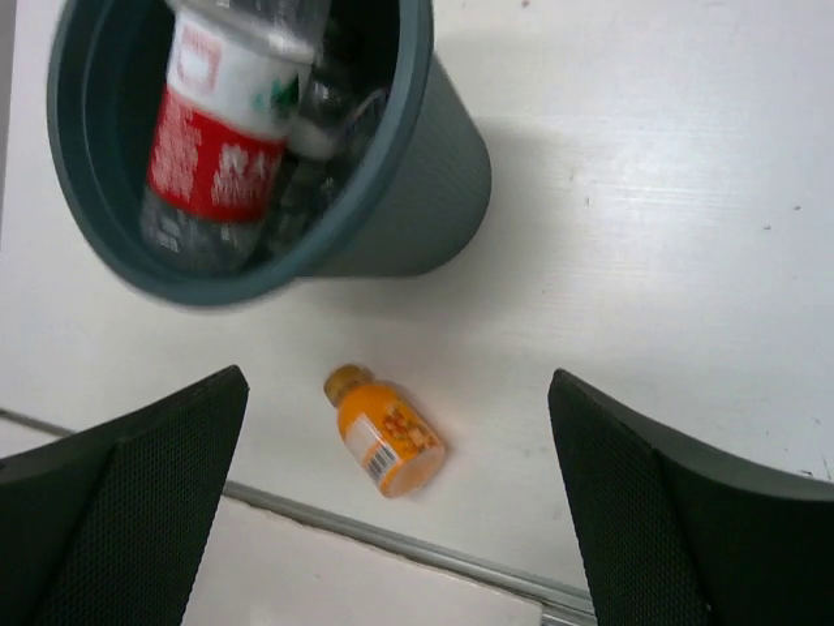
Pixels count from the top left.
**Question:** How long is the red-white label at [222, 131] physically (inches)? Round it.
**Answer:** 3 inches.

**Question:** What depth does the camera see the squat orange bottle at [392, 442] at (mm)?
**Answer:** 400 millimetres.

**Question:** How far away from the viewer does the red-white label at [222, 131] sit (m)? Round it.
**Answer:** 0.24 metres.

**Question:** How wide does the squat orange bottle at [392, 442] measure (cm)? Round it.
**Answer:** 6 centimetres.

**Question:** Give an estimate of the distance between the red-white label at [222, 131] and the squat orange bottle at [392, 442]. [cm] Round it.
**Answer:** 26 centimetres.

